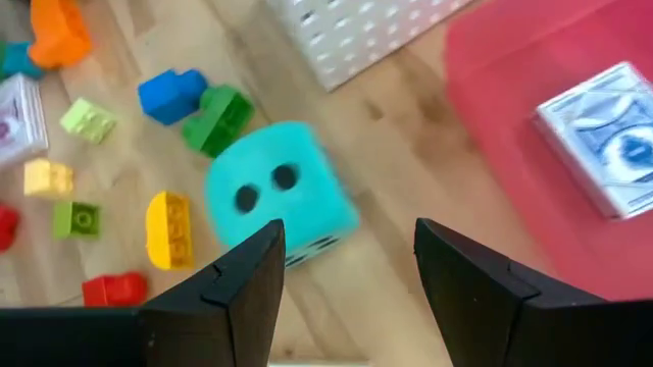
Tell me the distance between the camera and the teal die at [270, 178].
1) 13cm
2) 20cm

2) 20cm

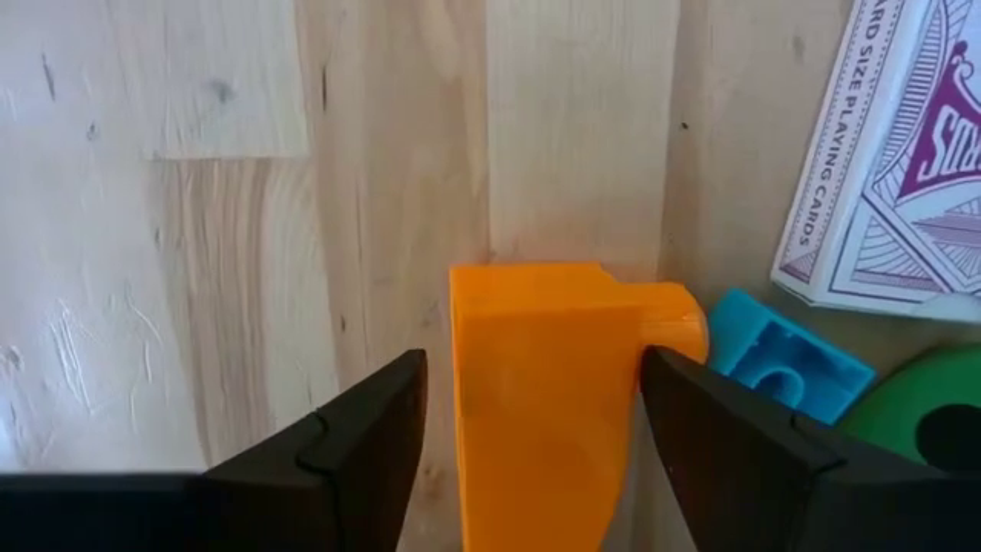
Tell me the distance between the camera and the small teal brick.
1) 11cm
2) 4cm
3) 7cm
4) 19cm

1) 11cm

